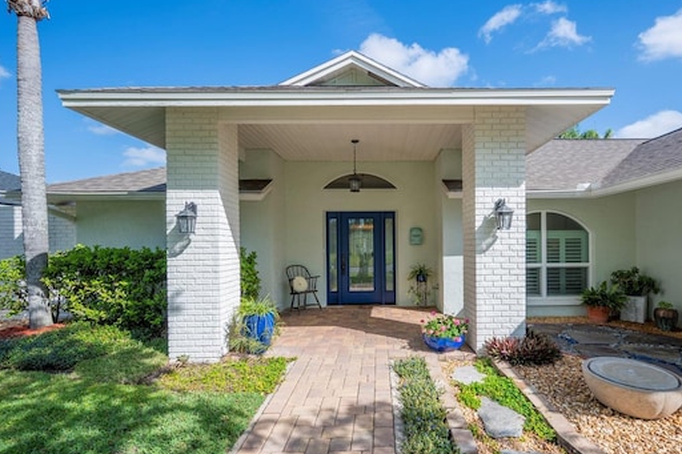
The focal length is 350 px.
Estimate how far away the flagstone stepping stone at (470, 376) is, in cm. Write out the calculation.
Opposite edges: (452, 379), (484, 374)
Physical span ≈ 37.5 cm
Apparent span = sqrt((484 - 452)^2 + (379 - 374)^2) = 32 px
Depth = focal length * physical span / apparent span = 350 * 37.5 / 32 = 410.2 cm
